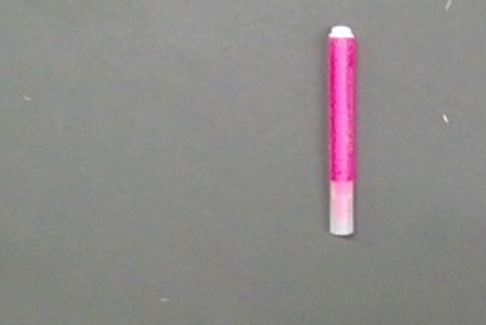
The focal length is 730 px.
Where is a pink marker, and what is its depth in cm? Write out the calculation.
Position in the image: (342, 44)
Opposite edges: (342, 27), (342, 235)
Span in the image = 235 - 27 = 208 px
Actual span ~ 13.4 cm
Distance = focal length * actual span / span in the image = 730 * 13.4 / 208 = 47.0 cm
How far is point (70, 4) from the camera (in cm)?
45.9
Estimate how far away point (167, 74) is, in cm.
46.9
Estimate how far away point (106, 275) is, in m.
0.498
